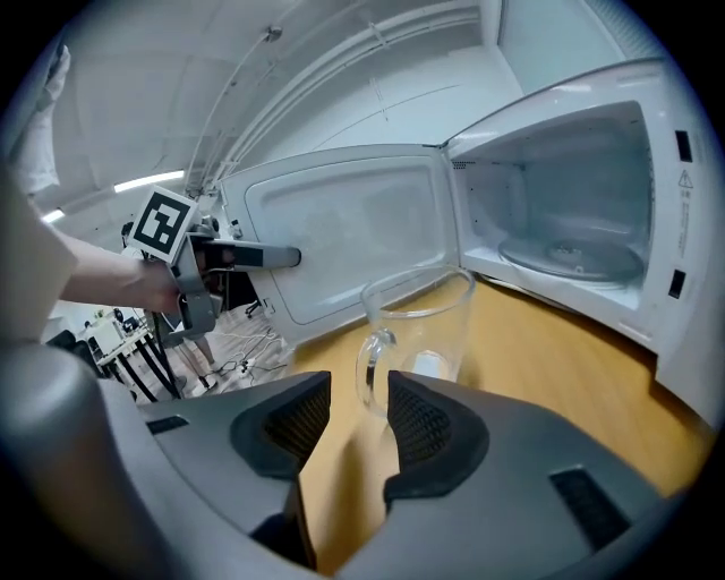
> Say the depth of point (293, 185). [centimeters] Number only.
18.8
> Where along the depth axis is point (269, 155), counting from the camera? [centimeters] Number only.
227.8
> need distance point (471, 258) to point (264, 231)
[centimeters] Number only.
33.9
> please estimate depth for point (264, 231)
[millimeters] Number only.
189
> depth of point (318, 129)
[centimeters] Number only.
174.6
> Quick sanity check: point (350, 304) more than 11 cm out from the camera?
Yep.
